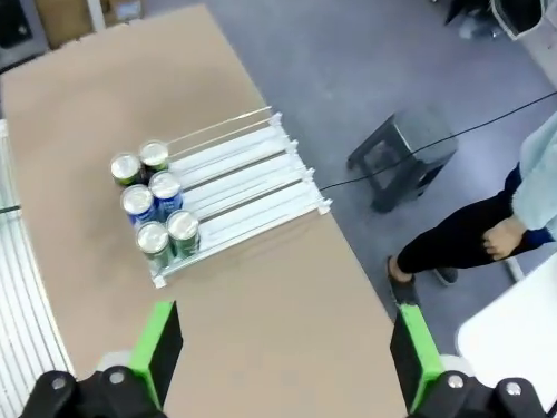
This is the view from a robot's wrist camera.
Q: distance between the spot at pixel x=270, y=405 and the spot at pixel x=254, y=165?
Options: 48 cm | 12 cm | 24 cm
48 cm
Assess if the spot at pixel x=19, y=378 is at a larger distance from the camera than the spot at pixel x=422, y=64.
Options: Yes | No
No
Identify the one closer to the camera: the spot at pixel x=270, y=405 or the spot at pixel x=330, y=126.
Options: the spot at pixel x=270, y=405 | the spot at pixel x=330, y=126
the spot at pixel x=270, y=405
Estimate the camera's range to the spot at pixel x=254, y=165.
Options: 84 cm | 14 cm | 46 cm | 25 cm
84 cm
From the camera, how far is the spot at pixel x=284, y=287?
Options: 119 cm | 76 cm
76 cm
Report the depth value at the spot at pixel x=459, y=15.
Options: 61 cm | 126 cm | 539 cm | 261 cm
261 cm
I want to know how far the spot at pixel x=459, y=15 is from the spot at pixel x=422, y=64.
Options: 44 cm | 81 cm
81 cm
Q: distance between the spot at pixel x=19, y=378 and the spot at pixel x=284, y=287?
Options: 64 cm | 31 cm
64 cm
